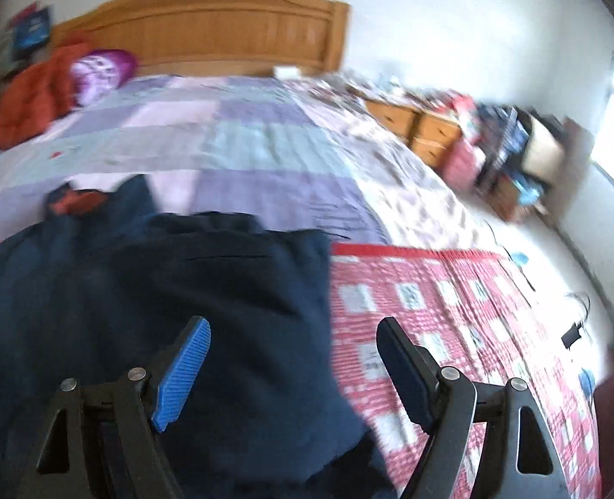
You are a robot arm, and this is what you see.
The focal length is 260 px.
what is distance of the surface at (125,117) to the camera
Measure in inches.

25.7 inches or so.

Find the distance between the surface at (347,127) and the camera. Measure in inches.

Roughly 31.9 inches.

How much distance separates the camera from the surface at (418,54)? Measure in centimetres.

Close to 136.6 centimetres.

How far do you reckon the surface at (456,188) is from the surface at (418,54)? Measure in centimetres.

Just about 106.7 centimetres.

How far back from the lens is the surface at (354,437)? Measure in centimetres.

Maybe 15.0 centimetres.

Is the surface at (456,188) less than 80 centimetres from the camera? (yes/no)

No

